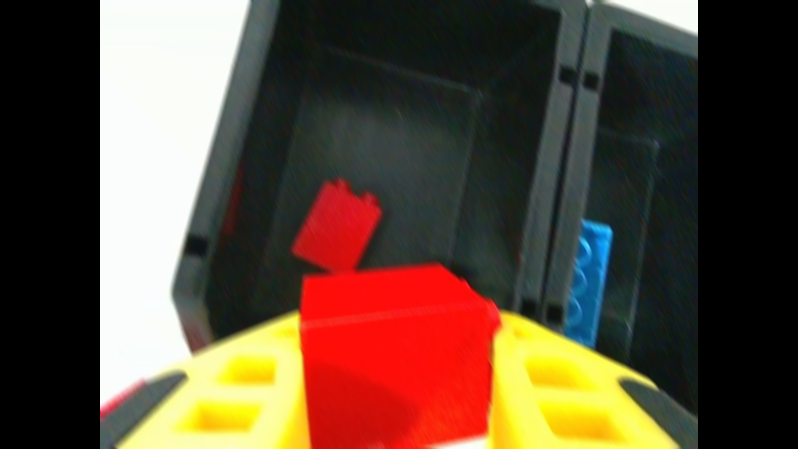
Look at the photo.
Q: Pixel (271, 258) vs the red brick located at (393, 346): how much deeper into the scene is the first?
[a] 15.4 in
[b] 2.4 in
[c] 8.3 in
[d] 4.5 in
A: d
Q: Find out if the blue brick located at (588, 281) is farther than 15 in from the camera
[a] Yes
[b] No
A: b
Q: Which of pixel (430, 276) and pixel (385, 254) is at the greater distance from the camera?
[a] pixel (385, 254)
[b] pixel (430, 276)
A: a
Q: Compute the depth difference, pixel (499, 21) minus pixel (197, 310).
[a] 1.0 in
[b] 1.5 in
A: b
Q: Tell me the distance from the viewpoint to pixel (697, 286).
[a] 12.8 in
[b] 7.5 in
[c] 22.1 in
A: b
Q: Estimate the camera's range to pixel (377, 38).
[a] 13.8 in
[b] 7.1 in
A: b
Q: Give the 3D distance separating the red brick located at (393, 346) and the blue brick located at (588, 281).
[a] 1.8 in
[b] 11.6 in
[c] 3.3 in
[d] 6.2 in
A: d
